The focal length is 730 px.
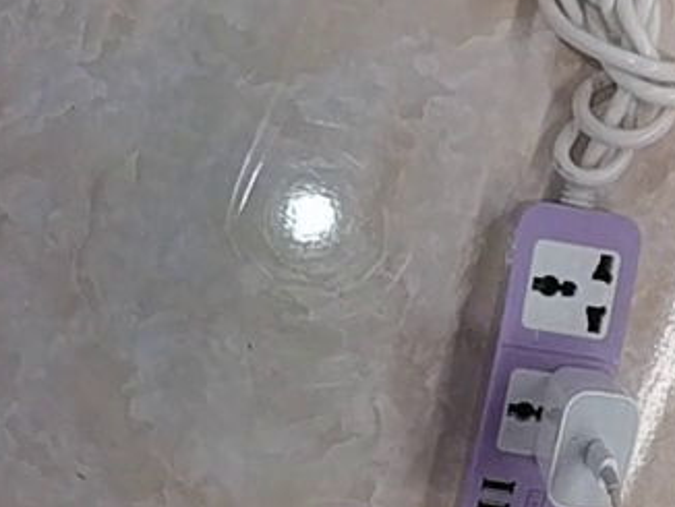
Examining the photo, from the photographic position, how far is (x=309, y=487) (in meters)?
0.319

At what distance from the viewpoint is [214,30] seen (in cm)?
31.0

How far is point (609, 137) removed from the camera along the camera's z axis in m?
0.261

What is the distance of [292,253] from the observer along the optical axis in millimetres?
312

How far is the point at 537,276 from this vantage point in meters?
0.268

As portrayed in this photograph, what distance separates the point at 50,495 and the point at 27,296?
0.103m

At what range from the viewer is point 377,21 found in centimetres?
30.0

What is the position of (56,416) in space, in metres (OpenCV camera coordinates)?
(-0.137, 0.081, 0.335)

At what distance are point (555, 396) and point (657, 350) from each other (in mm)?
72

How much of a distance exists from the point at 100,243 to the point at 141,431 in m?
0.090

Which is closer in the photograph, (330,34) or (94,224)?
(330,34)

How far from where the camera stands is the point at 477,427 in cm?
28.5

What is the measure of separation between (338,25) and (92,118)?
121 millimetres

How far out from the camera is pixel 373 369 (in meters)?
0.310

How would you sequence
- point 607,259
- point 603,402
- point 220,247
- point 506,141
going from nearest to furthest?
1. point 603,402
2. point 607,259
3. point 506,141
4. point 220,247

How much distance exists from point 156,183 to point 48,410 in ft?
0.414

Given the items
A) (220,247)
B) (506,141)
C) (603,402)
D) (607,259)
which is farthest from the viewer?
(220,247)

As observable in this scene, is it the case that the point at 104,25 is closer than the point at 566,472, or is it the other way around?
the point at 566,472

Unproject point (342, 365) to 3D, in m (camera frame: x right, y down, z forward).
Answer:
(0.002, 0.048, 0.312)

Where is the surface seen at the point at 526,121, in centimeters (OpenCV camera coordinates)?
(7.9, -5.4, 29.4)

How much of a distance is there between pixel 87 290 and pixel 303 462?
0.127 metres

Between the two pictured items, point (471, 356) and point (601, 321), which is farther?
point (471, 356)

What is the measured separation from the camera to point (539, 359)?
0.885 ft
